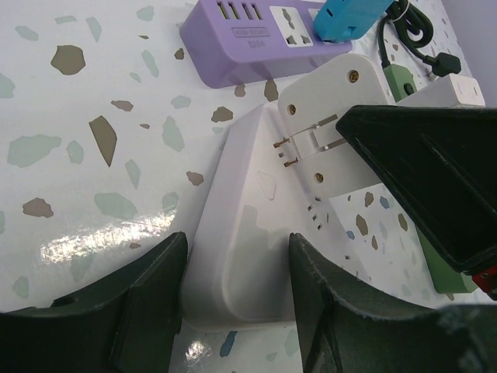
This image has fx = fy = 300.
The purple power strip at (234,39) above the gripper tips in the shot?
yes
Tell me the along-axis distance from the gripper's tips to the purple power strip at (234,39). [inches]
about 4.4 in
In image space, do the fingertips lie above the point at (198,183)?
no
